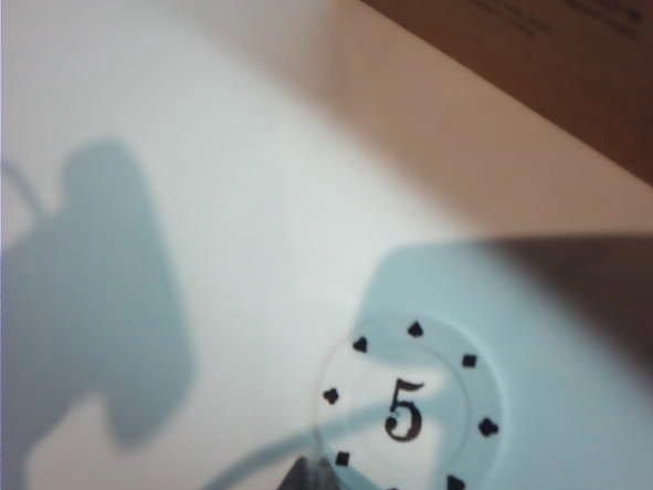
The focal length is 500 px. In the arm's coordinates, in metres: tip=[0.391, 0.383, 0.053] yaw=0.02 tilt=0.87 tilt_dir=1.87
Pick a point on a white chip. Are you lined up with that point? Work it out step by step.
White chip: at (411, 423)
Going straight down, the gripper lands at: (331, 455)
Error right in the image ≈ 0.017 m
Error up in the image ≈ 0.008 m
Image right, in the arm's axes = (cos(yaw), sin(yaw)) = (cos(0.02), sin(0.02)) = (1.000, 0.020)
Image up, in the arm's axes = (-sin(yaw), cos(yaw)) = (-0.020, 1.000)
Move = error right * image right + error up * image up = 0.017 * (1.000, 0.020) + 0.008 * (-0.020, 1.000) = (0.017, 0.008) m
Goal = tip + move = (0.391, 0.383) + (0.017, 0.008) = (0.408, 0.391) m
Distance to move = sqrt(0.017^2 + 0.008^2) = 0.019 m
Lined up (within 0.02 m)? 0.019 < 0.02, so yes
